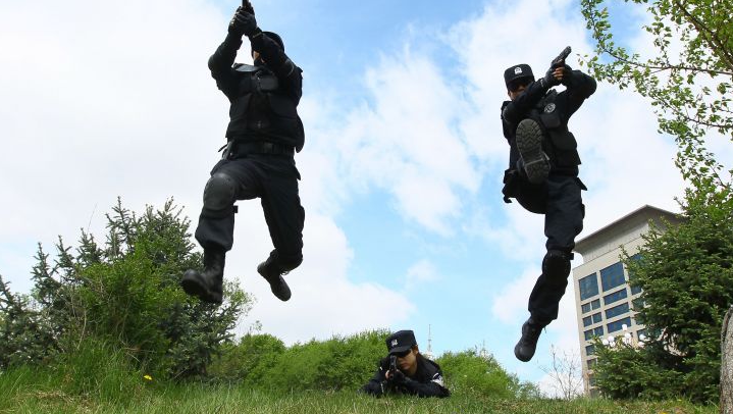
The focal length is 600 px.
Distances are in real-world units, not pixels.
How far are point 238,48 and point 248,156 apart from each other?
84 centimetres

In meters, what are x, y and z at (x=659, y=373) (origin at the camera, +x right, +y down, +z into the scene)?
(5.38, 3.06, 11.09)

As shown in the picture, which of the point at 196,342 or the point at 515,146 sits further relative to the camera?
the point at 196,342

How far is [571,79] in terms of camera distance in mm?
4795

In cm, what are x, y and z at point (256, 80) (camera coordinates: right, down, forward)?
(-89, -103, 491)

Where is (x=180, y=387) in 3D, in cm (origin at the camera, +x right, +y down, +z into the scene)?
(-212, 207, 692)

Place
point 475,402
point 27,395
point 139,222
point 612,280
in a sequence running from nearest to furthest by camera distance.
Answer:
point 27,395
point 475,402
point 139,222
point 612,280

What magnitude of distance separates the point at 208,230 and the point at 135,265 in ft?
11.0

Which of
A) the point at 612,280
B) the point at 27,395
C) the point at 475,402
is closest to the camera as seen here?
the point at 27,395

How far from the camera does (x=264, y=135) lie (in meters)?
4.84

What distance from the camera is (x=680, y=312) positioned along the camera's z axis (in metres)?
11.1

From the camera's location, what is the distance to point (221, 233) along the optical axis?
4.35 meters

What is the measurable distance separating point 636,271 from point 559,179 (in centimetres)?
812

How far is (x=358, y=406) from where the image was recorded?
5.28 m

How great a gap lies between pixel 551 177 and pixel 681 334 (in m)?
8.21

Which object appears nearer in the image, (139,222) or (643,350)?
(643,350)

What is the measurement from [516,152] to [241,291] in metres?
25.1

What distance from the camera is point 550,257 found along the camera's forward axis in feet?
15.9

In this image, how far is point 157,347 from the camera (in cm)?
753

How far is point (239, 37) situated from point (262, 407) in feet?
9.40

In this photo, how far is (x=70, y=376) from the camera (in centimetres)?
601

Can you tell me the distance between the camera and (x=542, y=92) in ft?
16.1

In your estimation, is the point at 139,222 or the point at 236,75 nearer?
the point at 236,75
